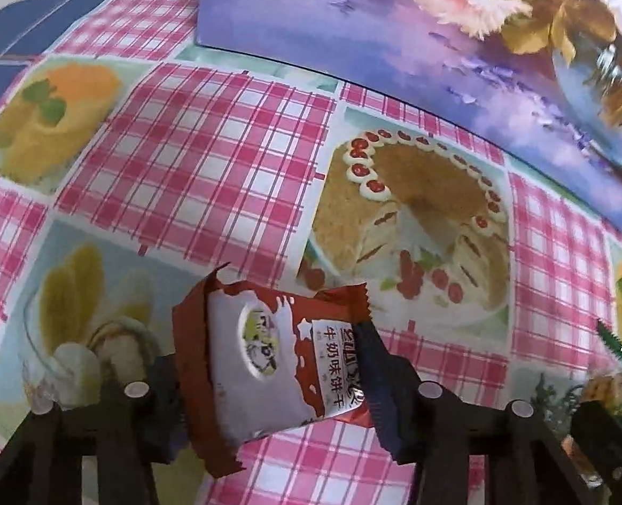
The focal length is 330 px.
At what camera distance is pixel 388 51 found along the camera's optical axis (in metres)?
0.17

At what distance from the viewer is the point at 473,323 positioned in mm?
146

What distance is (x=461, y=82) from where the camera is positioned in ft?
0.57

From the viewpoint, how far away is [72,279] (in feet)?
0.39

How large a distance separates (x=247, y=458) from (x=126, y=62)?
25.1cm

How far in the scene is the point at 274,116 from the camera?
0.563ft

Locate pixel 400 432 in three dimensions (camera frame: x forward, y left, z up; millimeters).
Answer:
(70, -23, -44)

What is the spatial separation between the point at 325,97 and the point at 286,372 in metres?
0.16

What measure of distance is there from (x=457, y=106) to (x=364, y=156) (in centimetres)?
8.3

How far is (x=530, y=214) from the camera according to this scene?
0.594 ft

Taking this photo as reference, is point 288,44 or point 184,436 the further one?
point 288,44

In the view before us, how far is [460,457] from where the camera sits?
2.18 inches

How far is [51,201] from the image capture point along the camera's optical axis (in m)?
0.13

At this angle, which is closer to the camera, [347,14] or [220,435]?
[220,435]

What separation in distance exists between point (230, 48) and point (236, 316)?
0.639ft

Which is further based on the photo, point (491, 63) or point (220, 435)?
point (491, 63)

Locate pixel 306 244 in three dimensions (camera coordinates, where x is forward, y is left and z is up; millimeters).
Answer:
(147, 2, 4)

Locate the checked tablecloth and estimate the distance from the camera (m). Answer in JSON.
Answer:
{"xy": [207, 155], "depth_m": 0.157}
